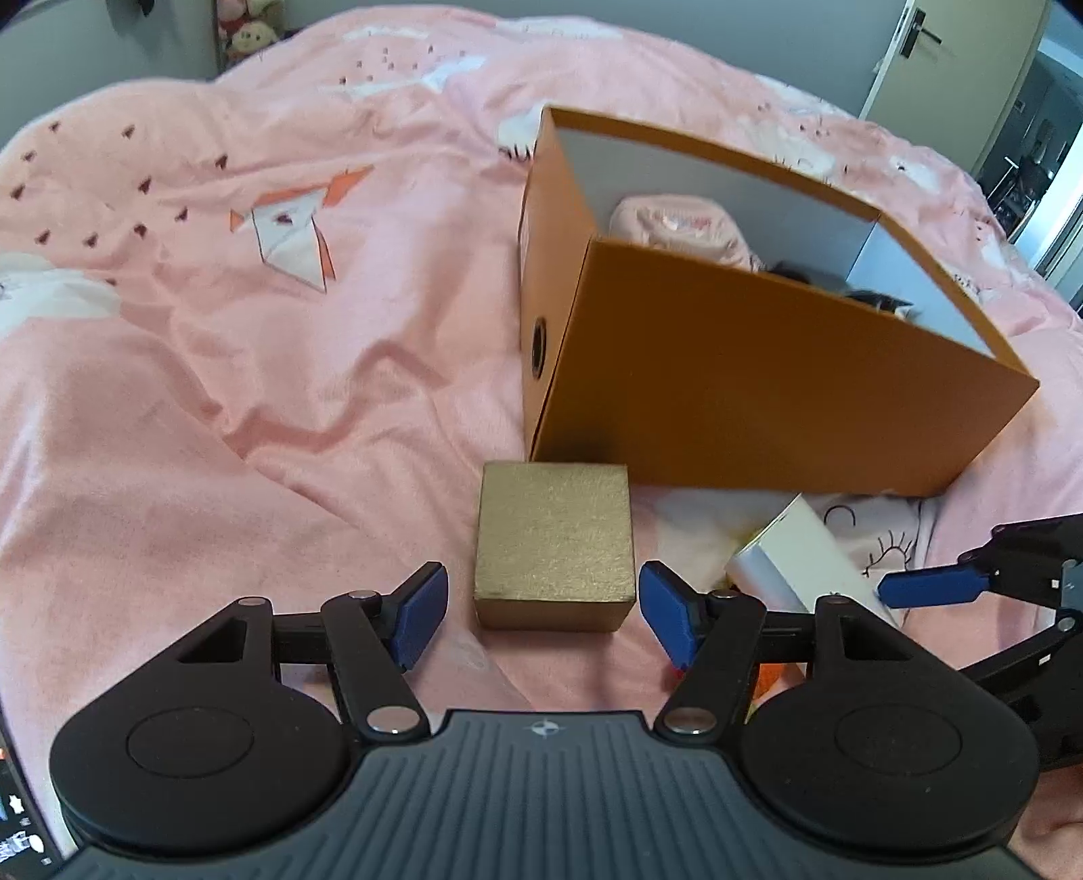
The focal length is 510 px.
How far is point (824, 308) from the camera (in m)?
0.159
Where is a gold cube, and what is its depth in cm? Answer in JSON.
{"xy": [556, 541], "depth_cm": 18.8}
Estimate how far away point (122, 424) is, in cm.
12.8
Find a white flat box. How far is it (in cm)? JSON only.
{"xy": [805, 562], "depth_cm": 19.8}
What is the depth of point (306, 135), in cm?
33.0
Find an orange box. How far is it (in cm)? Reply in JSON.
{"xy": [744, 378], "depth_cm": 18.6}
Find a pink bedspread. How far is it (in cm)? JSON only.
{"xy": [237, 338], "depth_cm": 22.8}
